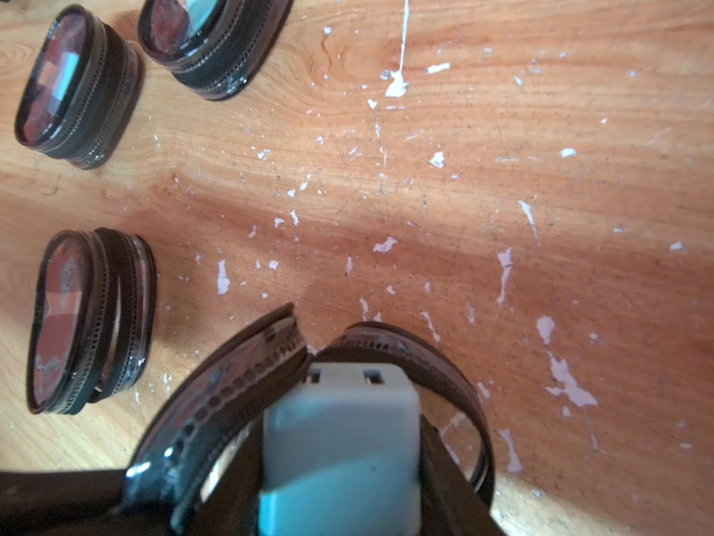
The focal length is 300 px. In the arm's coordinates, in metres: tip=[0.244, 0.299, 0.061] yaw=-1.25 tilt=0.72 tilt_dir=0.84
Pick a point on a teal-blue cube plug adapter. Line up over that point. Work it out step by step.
Teal-blue cube plug adapter: at (342, 418)
Going straight down, the gripper lands at: (345, 432)
Offset right in the image ≈ 0.008 m
Offset up in the image ≈ 0.012 m
Image right, in the arm's axes = (cos(yaw), sin(yaw)) = (cos(-1.25), sin(-1.25)) = (0.315, -0.949)
Image up, in the arm's axes = (-sin(yaw), cos(yaw)) = (0.949, 0.315)
Move = offset right × image right + offset up × image up = 0.008 × (0.315, -0.949) + 0.012 × (0.949, 0.315) = (0.014, -0.004) m
New position = tip + move = (0.244, 0.299) + (0.014, -0.004) = (0.258, 0.295) m
Distance to move = √(0.014² + (-0.004)²) = 0.015 m
Lined up before moving (within 0.02 m)? 0.015 < 0.02, so yes
